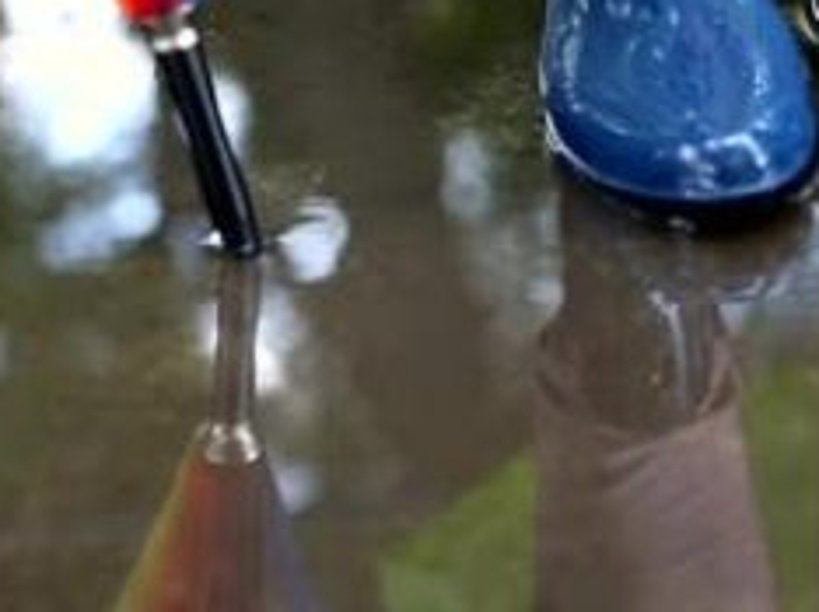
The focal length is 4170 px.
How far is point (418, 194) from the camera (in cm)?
153.5
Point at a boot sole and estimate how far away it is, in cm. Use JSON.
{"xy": [694, 208], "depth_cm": 149.7}
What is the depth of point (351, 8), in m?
1.672
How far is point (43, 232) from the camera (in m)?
1.522
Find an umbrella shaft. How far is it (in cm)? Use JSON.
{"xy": [208, 145], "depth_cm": 147.4}
